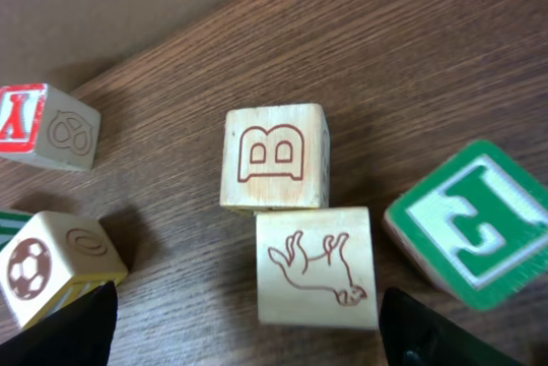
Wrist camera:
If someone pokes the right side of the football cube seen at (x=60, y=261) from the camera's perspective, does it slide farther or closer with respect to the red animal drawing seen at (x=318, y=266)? farther
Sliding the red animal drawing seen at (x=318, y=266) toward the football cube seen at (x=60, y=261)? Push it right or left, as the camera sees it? left
